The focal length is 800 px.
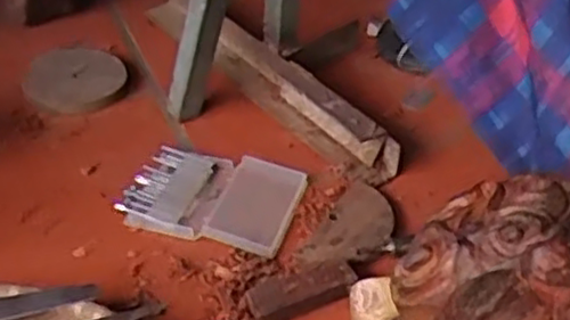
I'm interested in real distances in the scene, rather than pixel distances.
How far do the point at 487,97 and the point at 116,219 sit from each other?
33.0cm

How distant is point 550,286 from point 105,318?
35.1 cm

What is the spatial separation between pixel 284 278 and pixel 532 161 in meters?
0.224

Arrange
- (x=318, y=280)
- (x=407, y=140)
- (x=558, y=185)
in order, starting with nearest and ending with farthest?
(x=558, y=185), (x=318, y=280), (x=407, y=140)

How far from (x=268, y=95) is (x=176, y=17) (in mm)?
169

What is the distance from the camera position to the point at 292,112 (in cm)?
76.1

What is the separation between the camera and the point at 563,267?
11.48 inches

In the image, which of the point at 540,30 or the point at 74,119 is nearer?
the point at 540,30

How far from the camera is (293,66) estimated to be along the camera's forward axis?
0.744m

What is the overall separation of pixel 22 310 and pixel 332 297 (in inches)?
8.71

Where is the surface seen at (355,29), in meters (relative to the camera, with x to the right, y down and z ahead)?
(0.074, -0.137, 0.839)

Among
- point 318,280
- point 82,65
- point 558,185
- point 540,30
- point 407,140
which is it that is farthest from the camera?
point 82,65

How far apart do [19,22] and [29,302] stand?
43.8 cm

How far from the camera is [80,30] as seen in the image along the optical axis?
0.913 meters

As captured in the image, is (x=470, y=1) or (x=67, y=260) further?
(x=67, y=260)

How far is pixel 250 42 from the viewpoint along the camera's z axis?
813 mm

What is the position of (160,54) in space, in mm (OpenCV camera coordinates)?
(-136, -116, 883)

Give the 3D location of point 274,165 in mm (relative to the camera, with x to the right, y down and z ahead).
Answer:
(-9, 5, 709)

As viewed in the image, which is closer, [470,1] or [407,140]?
[470,1]

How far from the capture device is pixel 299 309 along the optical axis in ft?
1.902

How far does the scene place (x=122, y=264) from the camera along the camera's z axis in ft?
2.068

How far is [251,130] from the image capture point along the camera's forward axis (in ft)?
2.465

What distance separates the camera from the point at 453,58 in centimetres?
48.5
